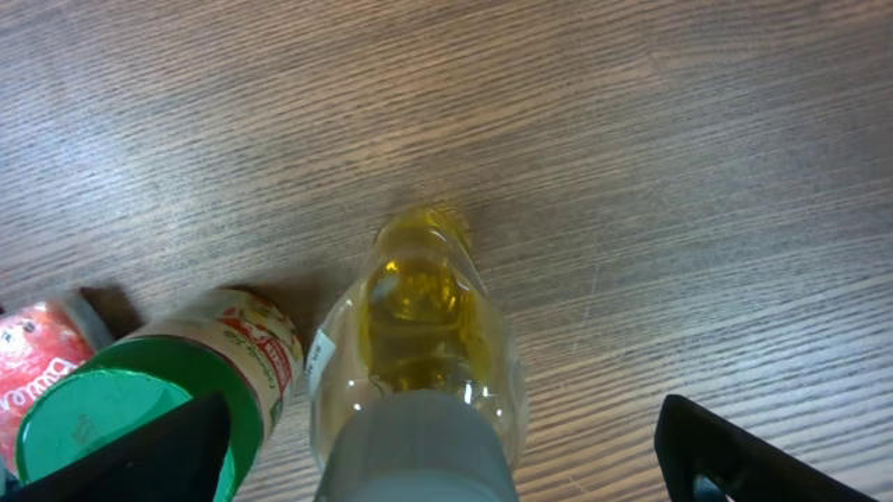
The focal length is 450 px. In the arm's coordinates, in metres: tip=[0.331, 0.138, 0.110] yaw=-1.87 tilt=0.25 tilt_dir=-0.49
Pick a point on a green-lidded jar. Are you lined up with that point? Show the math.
Green-lidded jar: pixel (221, 347)
Where the gripper would land: (430, 275)
Error right in the picture: about -0.075 m
Error up in the picture: about -0.013 m
Picture right, in the arm's axes = (cos(yaw), sin(yaw)) = (cos(-1.87), sin(-1.87)) = (-0.295, -0.956)
Picture up, in the arm's axes = (-sin(yaw), cos(yaw)) = (0.956, -0.295)
Move = error right * picture right + error up * picture up = -0.075 * (-0.295, -0.956) + (-0.013) * (0.956, -0.295) = (0.010, 0.076) m
Target = tip + move = (0.331, 0.138) + (0.010, 0.076) = (0.341, 0.214) m
Distance to move = sqrt(0.010^2 + 0.076^2) = 0.077 m
Lined up (within 0.02 m)? 0.077 >= 0.02, so no
